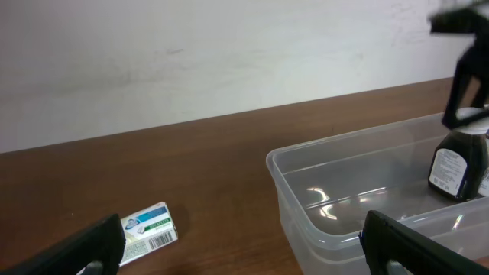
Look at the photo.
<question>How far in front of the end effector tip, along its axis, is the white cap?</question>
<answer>Around 18.7 cm.</answer>
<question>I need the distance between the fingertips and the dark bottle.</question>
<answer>Around 31.3 cm.</answer>
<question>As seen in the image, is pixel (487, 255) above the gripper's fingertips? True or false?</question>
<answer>False.</answer>
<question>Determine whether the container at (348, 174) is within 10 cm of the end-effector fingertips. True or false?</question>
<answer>False.</answer>
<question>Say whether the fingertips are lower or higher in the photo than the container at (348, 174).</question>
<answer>Lower.</answer>
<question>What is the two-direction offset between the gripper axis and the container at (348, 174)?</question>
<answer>Right by 13.2 cm; down by 10.8 cm.</answer>
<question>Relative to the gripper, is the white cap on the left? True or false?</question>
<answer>False.</answer>
